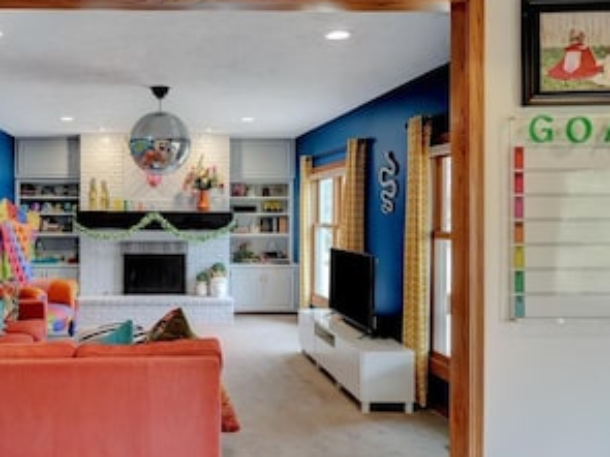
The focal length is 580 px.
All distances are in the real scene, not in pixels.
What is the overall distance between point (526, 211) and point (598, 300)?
419 mm

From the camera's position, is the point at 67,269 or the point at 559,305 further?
the point at 67,269

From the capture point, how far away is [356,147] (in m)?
5.82

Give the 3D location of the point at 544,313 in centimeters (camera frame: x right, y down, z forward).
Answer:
(83, 31, 238)

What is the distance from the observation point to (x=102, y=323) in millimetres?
7262

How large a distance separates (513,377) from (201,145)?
6.03m

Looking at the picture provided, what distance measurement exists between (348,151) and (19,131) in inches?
159

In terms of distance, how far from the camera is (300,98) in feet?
17.7

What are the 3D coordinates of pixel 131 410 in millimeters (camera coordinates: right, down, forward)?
(-852, 893, 2730)

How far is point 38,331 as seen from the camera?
4854 mm

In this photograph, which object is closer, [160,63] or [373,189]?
[160,63]

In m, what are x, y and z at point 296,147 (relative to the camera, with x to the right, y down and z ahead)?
(-0.18, -1.14, 8.43)

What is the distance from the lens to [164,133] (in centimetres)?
419

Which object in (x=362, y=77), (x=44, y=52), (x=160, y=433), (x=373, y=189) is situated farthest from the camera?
(x=373, y=189)

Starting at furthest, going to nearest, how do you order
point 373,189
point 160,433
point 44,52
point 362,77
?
1. point 373,189
2. point 362,77
3. point 44,52
4. point 160,433

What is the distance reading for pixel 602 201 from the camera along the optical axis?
2433 millimetres

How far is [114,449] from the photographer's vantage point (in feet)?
8.90

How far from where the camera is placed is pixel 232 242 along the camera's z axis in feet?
27.8

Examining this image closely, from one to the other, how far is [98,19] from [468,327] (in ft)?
7.63

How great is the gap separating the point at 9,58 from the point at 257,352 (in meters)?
3.88

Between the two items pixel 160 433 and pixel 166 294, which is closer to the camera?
pixel 160 433

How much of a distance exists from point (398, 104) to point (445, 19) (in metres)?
1.79

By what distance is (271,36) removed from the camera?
3460 mm
